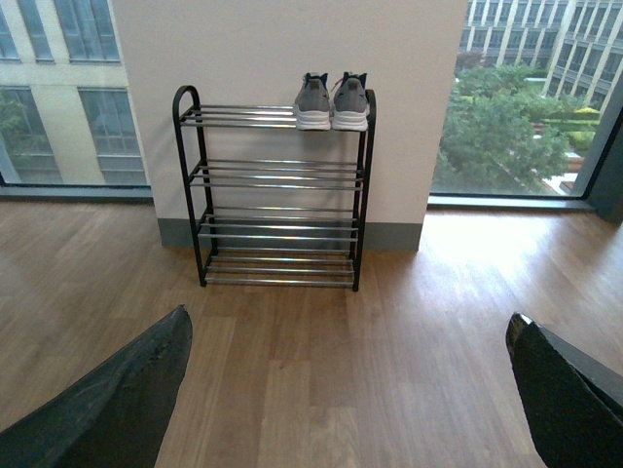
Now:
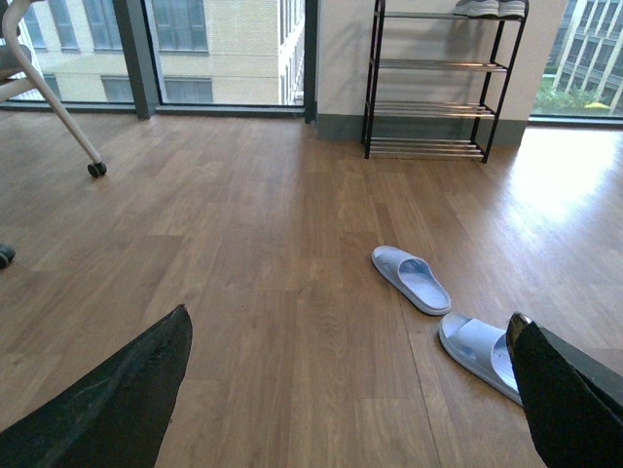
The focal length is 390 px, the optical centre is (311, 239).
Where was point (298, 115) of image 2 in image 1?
hidden
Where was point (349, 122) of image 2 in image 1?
hidden
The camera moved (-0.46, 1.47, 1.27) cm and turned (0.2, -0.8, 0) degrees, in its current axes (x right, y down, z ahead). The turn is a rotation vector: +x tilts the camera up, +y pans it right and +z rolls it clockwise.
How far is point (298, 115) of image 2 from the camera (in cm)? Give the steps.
Match in image 1: hidden, so can't triangulate
Estimated depth ~ 193.0 cm
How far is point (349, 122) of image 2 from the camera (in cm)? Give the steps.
Match in image 1: hidden, so can't triangulate
Estimated depth ~ 157.7 cm
